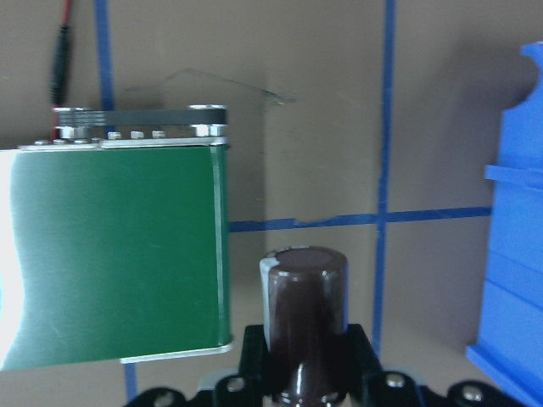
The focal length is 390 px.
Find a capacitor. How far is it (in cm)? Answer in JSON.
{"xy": [304, 277], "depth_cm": 13.5}
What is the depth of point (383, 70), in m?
0.343
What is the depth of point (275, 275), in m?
0.139
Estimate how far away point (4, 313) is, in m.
0.265
